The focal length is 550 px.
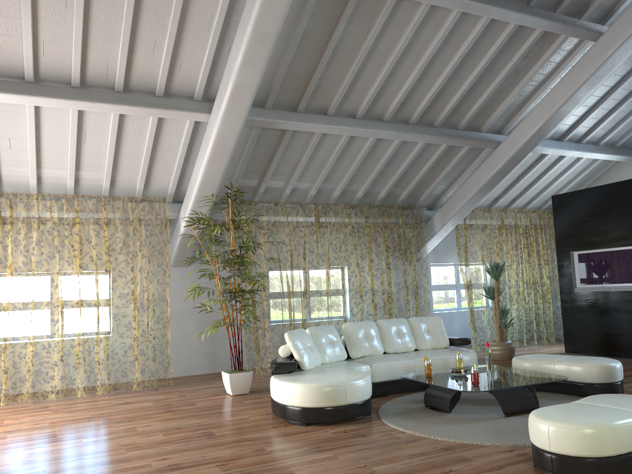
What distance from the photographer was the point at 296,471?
365cm

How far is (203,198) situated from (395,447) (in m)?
4.14

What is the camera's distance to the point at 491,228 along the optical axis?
1660 cm

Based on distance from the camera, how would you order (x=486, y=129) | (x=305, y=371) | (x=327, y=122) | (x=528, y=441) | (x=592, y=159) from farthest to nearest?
(x=592, y=159), (x=486, y=129), (x=327, y=122), (x=305, y=371), (x=528, y=441)

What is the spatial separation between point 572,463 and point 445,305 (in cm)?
758

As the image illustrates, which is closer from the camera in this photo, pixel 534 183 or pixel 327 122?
pixel 327 122

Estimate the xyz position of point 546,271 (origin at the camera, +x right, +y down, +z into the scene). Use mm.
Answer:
(9330, 1386, 22153)

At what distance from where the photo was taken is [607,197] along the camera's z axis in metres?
8.30

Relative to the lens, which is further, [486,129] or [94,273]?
[94,273]

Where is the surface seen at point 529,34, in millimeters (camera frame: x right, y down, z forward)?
(2620, -2484, 6725)

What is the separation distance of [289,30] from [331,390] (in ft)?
12.2

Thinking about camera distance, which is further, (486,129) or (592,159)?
(592,159)

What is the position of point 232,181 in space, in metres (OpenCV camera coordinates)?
(-1.18, -0.79, 7.78)

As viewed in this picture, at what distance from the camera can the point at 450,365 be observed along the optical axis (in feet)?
20.8

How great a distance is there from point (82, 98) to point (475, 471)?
5.02 metres

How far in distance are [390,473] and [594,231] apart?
6.49 m

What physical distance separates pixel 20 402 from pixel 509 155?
1189 centimetres

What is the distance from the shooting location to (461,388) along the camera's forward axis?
4.67 m

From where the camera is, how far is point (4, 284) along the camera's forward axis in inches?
537

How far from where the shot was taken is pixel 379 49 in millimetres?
6356

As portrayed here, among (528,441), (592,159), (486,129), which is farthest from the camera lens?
(592,159)

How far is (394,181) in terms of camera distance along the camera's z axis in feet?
28.6

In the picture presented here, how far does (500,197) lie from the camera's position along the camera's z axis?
1009 centimetres
